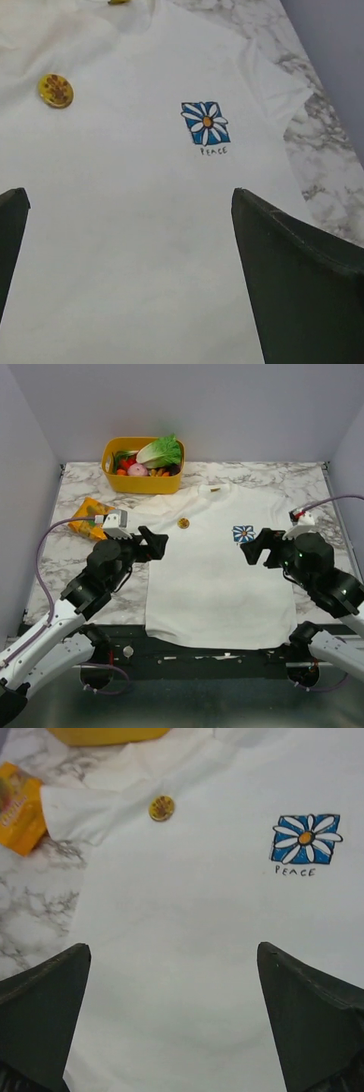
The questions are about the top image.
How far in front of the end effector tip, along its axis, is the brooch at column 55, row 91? 9.9 in along the approach axis.
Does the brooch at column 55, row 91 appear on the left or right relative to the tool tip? It's left for the brooch at column 55, row 91.
